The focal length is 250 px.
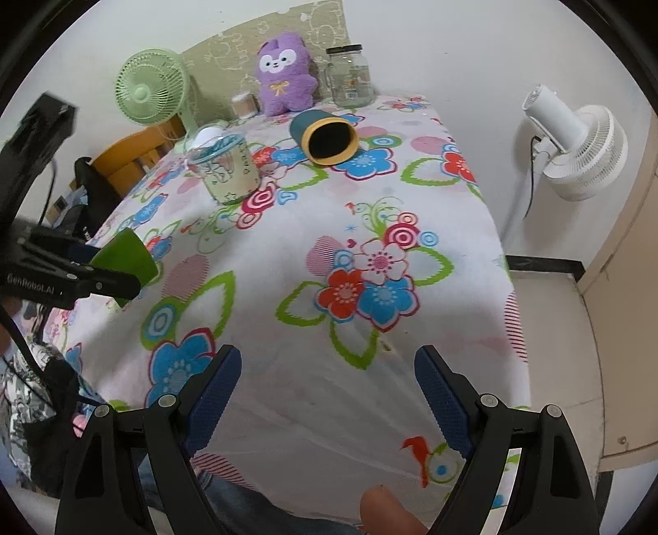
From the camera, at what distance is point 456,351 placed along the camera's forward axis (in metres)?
0.132

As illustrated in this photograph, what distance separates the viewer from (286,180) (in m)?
0.281

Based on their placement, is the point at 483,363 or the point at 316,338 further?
the point at 316,338

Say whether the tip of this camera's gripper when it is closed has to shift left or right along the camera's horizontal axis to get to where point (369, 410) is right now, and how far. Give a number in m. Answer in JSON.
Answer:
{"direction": "right", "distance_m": 0.022}

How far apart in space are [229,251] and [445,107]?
24.86 inches

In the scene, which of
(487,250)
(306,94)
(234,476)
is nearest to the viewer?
(234,476)

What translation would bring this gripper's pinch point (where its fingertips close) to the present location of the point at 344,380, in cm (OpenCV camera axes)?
(0.8, 2.0, 0.9)

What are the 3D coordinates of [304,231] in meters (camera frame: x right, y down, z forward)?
(-0.020, -0.044, 0.220)

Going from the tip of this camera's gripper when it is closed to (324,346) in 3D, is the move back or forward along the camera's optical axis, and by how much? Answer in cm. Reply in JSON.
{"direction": "forward", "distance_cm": 2.3}

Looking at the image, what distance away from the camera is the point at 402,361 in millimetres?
137

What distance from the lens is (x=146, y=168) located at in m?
0.765

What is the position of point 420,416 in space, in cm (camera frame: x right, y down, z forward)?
(5.0, 7.3, 11.6)

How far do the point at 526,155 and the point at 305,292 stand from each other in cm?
78.8

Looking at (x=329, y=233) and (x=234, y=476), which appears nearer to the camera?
(x=234, y=476)

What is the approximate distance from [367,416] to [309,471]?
0.045m

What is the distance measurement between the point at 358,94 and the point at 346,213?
0.361m

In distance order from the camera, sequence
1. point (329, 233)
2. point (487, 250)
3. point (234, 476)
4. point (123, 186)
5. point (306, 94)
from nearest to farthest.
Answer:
point (234, 476) → point (487, 250) → point (329, 233) → point (306, 94) → point (123, 186)

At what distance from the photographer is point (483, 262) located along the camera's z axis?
0.163m

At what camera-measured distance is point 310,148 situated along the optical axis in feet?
0.889

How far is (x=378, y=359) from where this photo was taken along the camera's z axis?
0.462 ft

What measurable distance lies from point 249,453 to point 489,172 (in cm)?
83.4

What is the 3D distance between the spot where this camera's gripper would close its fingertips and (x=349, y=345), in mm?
24

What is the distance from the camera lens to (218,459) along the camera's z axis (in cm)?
11.7

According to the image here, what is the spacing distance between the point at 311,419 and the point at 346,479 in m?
0.041

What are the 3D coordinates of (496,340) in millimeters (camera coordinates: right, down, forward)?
(105, 37, 129)

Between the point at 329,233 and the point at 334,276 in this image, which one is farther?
the point at 329,233

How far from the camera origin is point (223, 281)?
0.670 feet
